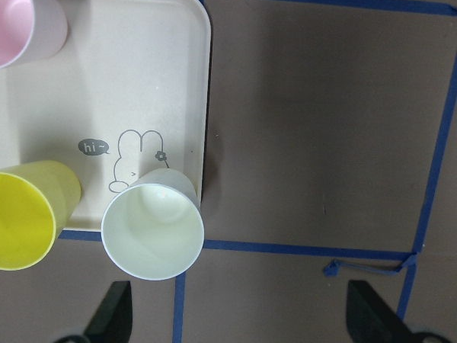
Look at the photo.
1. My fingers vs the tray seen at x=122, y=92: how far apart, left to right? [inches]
3.8 in left
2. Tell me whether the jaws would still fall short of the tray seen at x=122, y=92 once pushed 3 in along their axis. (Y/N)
Y
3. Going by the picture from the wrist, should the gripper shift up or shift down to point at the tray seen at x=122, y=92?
up
